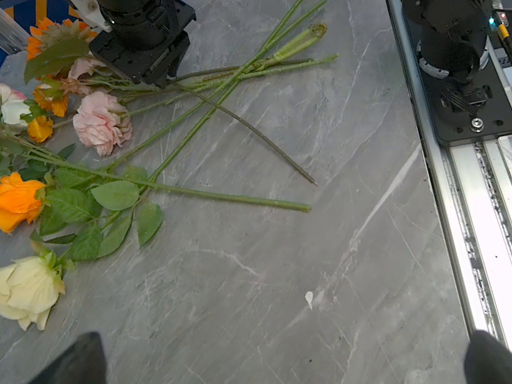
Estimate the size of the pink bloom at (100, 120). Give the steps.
True span ~ 7.2 cm
Endpoints: (83, 99), (118, 144)
Apparent span = sqrt((118 - 83)**2 + (144 - 99)**2) = 57 px
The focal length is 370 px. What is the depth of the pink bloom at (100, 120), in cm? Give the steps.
Depth = focal length * true span / apparent span = 370 * 7.2 / 57 = 46.7 cm
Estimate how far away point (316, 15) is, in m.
0.508
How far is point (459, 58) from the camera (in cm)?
36.2
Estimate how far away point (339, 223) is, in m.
0.354
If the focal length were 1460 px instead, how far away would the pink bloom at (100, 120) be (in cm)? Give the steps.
Depth = focal length * true span / apparent span = 1460 * 7.2 / 57 = 184.4 cm
